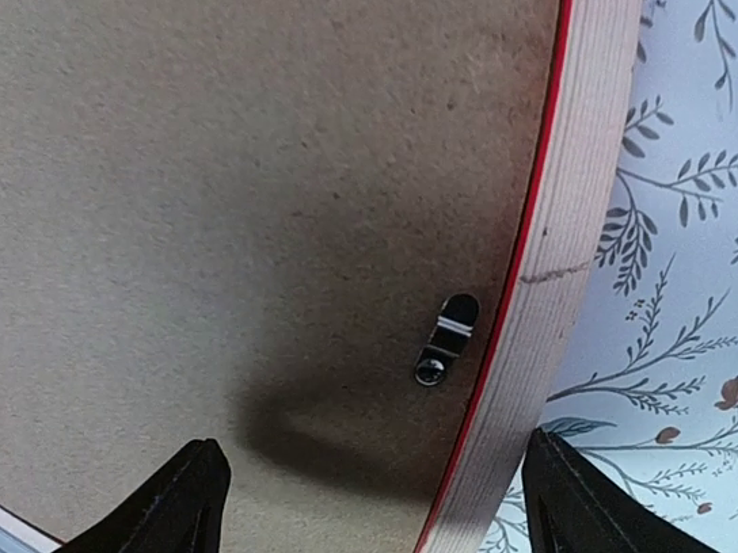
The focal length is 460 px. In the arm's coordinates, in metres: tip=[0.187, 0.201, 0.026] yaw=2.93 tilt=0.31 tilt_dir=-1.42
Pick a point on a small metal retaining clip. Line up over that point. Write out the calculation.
Small metal retaining clip: pixel (448, 335)
Spot straight below the gripper: (379, 419)
Gap right in the picture ≈ 0.016 m
Gap up in the picture ≈ 0.025 m
Picture right, in the arm's axes = (cos(yaw), sin(yaw)) = (cos(2.93), sin(2.93)) = (-0.978, 0.210)
Picture up, in the arm's axes = (-sin(yaw), cos(yaw)) = (-0.210, -0.978)
Move = gap right · picture right + gap up · picture up = 0.016 · (-0.978, 0.210) + 0.025 · (-0.210, -0.978) = (-0.021, -0.021) m
Target = tip + move = (0.187, 0.201) + (-0.021, -0.021) = (0.166, 0.180) m
Distance to move = √((-0.021)² + (-0.021)²) = 0.030 m
Lined up already (within 0.02 m)? 0.030 ≥ 0.02, so no
